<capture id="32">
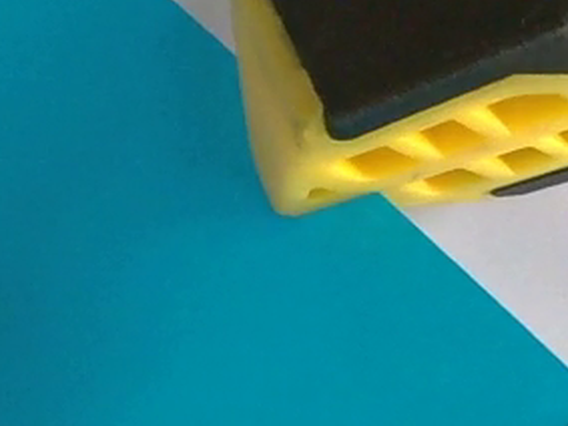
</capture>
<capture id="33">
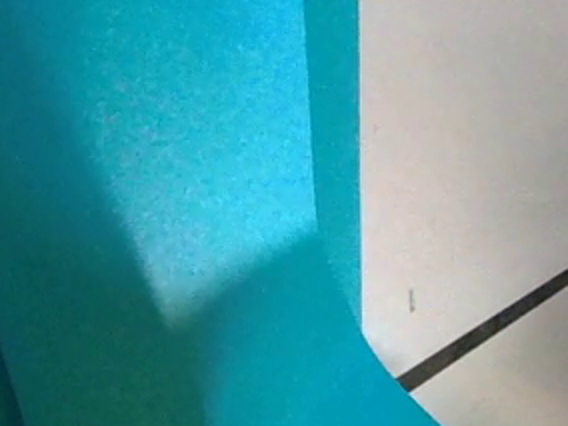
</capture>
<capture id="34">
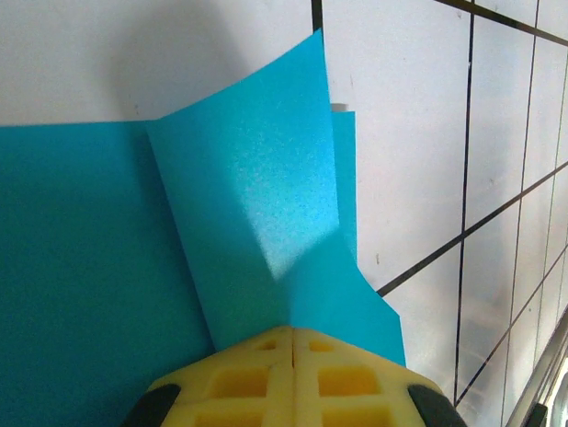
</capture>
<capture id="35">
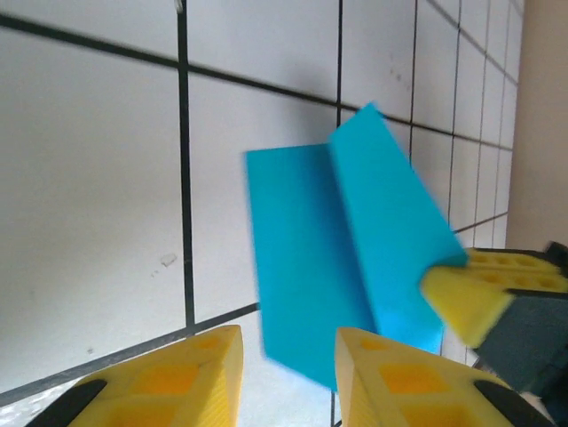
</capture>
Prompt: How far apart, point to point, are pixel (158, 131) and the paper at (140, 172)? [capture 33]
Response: 4 mm

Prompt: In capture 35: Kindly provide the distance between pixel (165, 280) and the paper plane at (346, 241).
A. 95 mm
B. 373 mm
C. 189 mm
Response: A

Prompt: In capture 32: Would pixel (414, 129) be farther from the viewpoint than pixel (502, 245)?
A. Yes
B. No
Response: B

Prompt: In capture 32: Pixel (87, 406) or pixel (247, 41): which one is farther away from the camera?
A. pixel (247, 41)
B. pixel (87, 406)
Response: B

